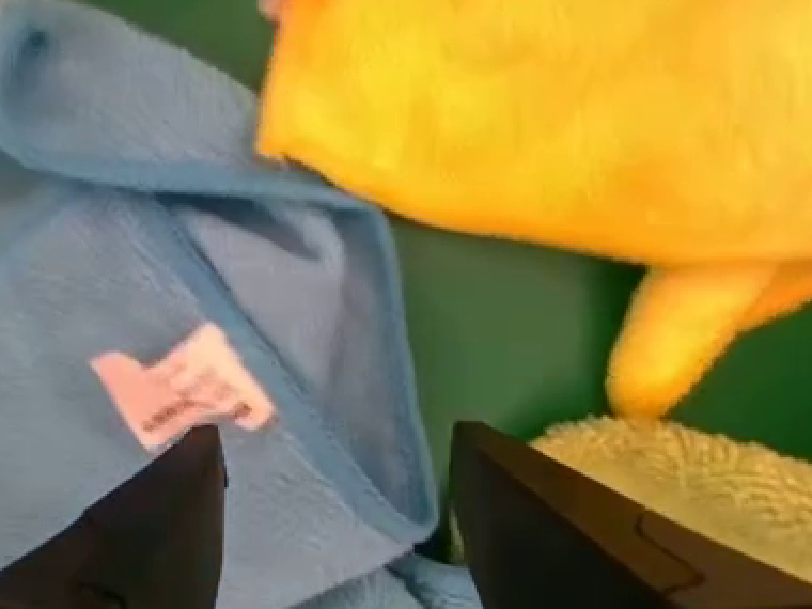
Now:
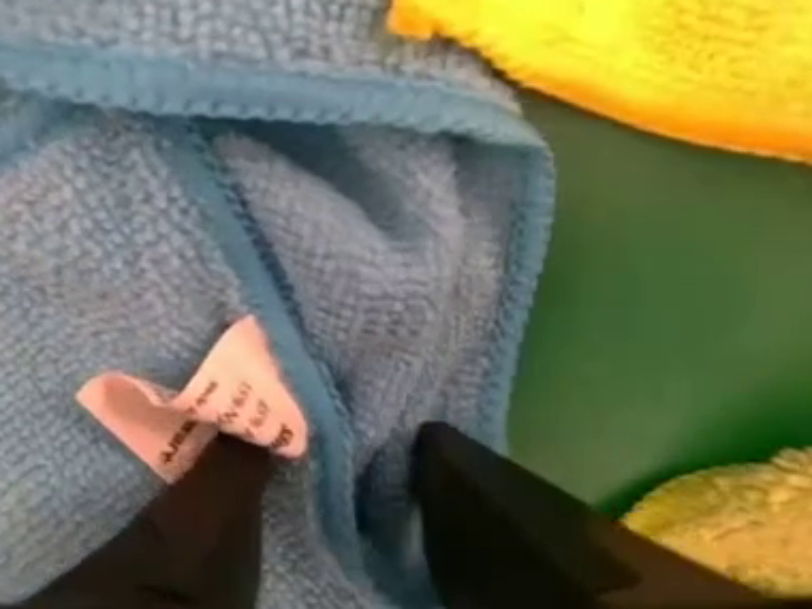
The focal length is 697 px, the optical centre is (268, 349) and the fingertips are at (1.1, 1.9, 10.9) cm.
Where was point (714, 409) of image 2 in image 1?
[512, 399]
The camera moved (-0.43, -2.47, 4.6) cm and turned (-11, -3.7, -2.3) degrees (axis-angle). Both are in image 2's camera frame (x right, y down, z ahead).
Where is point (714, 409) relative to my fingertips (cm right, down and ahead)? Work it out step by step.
Match in image 1: (512, 399)
Lens distortion: small
Corrected for the turn = (512, 399) rotated by (11, 3.7, 2.3) degrees = (565, 275)
Disparity in x = 565 - 714 = -149 px
Pixels from centre = 565 - 268 = 297 px
Depth = (focal length * move right - pixels from centre * move ahead) / disparity = (697 * (-0.43) - 297 * 4.6) / (-149) = (-299.71 - 1366.2) / (-149) = -1665.91 / (-149) = 11.2 cm
Right of the camera = (x - centre x) * depth / focal length = (714 - 268) * 11.2 / 697 = 7.2 cm
Down from the camera = (y - centre y) * depth / focal length = (409 - 349) * 11.2 / 697 = 1.0 cm
From the fingertips = (right, down, depth) - fingertips = (7.2, 1.0, 11.2) - (1.1, 1.9, 10.9) = (6.1, -0.9, 0.3) cm
Between the fingers? no
